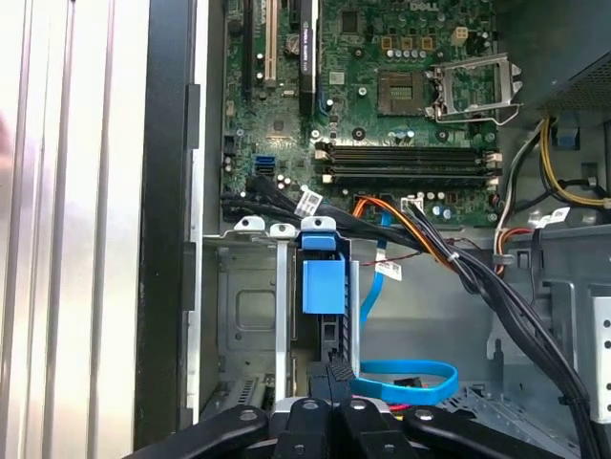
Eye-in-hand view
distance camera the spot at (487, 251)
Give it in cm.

33.5 cm.

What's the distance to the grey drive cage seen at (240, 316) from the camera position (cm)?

33.7 cm.

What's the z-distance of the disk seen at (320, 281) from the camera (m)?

0.186 m.

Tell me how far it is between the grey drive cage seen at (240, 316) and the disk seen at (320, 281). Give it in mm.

172 mm.

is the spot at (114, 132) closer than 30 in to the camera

Yes.

